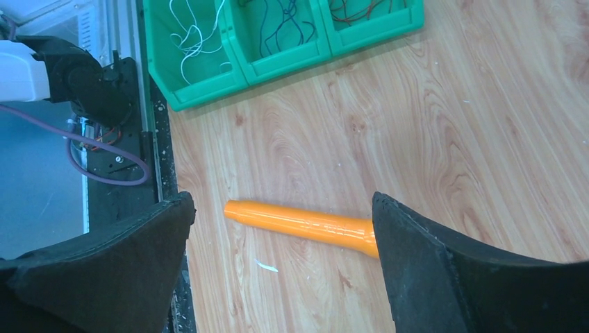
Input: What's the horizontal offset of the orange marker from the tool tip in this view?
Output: right by 65 mm
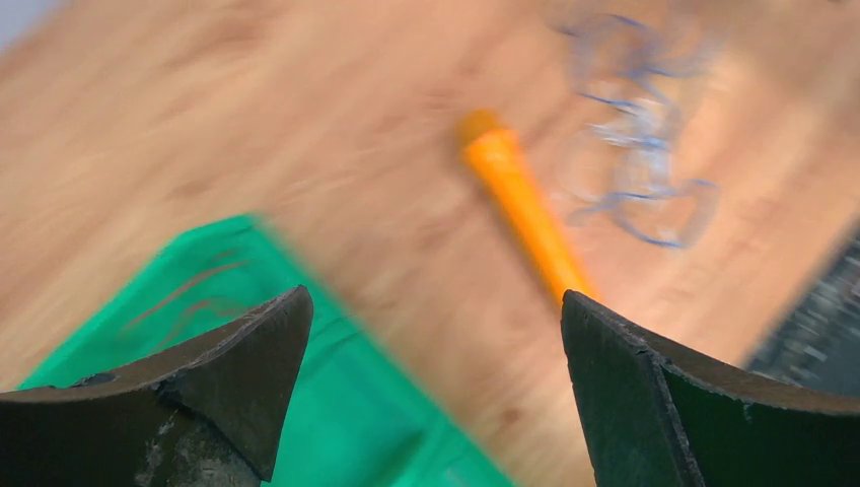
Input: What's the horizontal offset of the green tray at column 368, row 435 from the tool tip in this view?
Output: left by 57 mm
